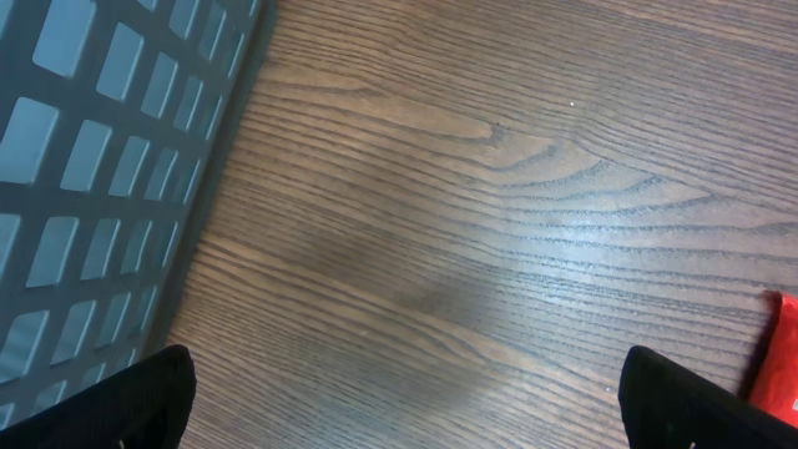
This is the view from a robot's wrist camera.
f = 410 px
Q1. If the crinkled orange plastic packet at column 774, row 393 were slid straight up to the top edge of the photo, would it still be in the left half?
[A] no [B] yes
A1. [A] no

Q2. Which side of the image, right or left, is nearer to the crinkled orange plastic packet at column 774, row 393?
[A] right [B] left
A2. [A] right

